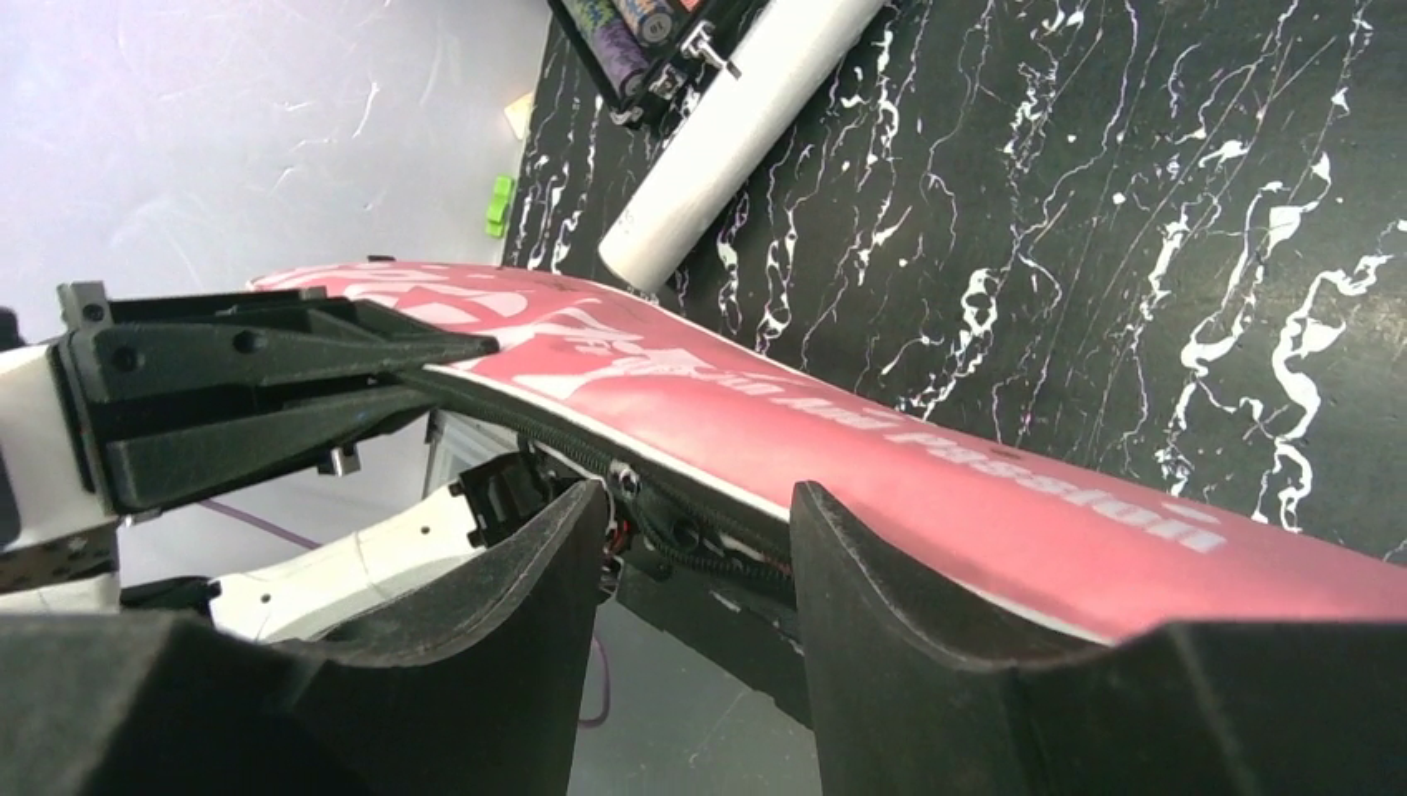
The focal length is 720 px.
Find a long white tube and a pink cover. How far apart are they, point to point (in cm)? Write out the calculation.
Long white tube: pixel (691, 174), depth ≈ 56.0 cm
Pink cover: pixel (1052, 571), depth ≈ 13.9 cm
Offset across the image ≈ 22.6 cm
Depth offset = 56.0 - 13.9 = 42.1 cm
Distance = √(offset across the image² + depth offset²) = √(22.6² + 42.1²) = 47.8 cm
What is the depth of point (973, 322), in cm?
47.2
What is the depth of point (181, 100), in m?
0.606
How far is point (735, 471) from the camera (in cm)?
17.6
